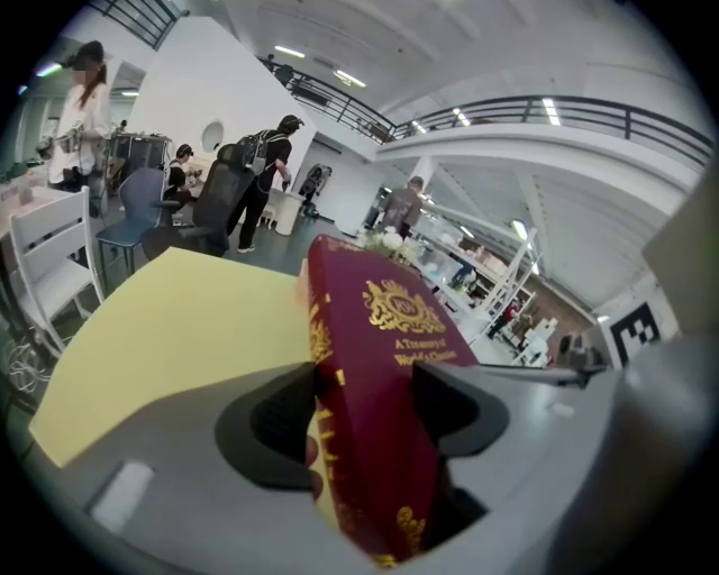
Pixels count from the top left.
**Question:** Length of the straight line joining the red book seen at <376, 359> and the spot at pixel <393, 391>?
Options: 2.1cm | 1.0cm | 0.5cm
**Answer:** 2.1cm

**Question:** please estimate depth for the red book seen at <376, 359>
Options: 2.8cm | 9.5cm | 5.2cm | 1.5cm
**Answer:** 9.5cm

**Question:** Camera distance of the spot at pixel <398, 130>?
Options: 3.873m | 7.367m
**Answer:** 3.873m

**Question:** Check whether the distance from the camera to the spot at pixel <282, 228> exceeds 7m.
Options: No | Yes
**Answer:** No

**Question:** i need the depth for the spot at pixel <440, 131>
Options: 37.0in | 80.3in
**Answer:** 80.3in

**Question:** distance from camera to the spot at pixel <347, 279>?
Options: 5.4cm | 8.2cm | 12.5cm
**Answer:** 12.5cm

